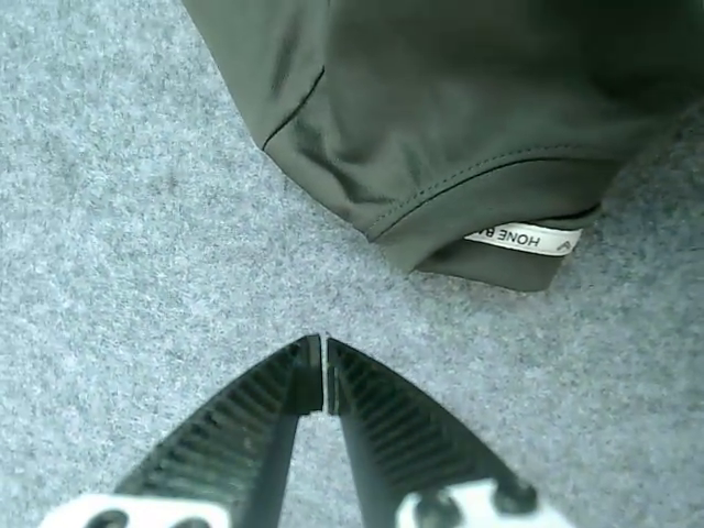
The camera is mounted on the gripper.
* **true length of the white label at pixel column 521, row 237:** 3.3 centimeters
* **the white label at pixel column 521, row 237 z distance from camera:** 16.8 centimeters
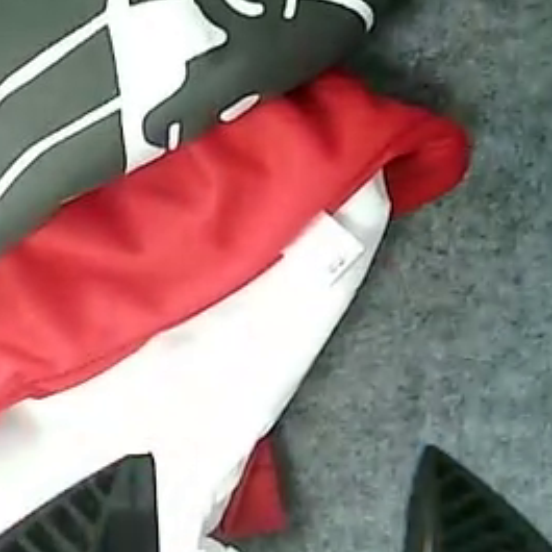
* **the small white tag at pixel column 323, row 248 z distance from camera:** 23.1 centimeters
